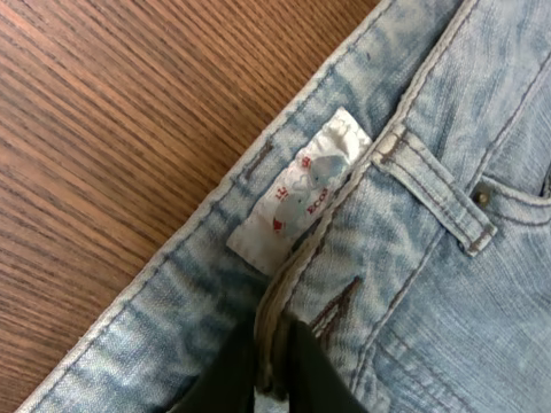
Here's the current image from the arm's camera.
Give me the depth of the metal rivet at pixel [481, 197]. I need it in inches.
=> 6 inches or so.
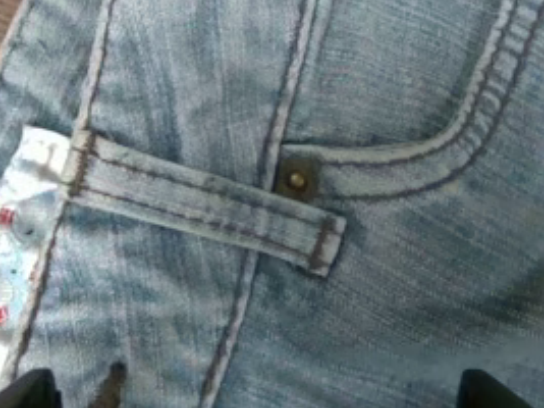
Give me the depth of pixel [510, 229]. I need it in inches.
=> 6 inches or so.
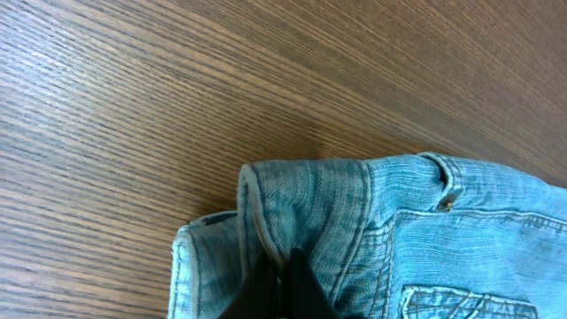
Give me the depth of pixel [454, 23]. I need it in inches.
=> 7 inches or so.
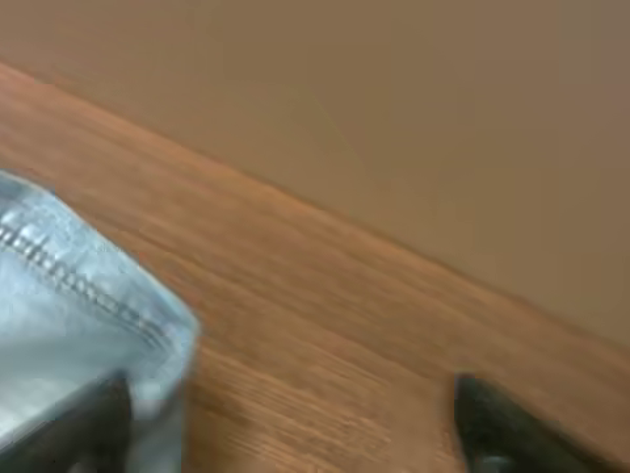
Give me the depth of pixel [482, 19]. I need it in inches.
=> 8 inches or so.
